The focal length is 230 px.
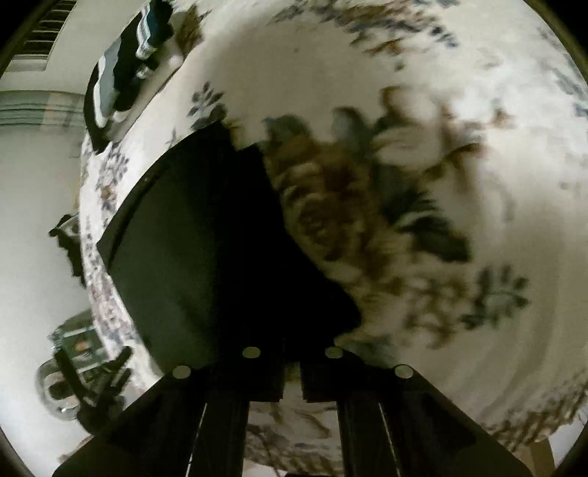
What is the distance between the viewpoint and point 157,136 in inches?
10.68

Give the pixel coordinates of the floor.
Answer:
(31, 293)
